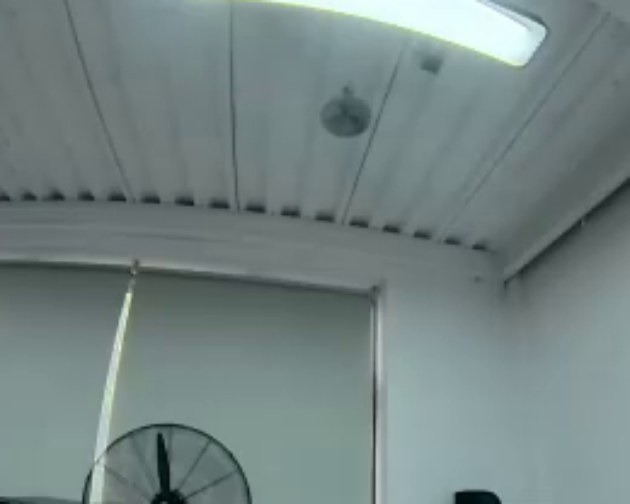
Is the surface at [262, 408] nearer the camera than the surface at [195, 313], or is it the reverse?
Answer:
The surface at [262, 408], it seems.
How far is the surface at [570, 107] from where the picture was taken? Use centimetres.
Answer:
That's 161 centimeters.
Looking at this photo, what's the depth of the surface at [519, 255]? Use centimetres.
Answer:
The camera is 238 centimeters from the surface at [519, 255].
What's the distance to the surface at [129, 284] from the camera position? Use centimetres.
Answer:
The camera is 246 centimeters from the surface at [129, 284].
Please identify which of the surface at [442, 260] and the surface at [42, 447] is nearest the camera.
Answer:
It's the surface at [42, 447].
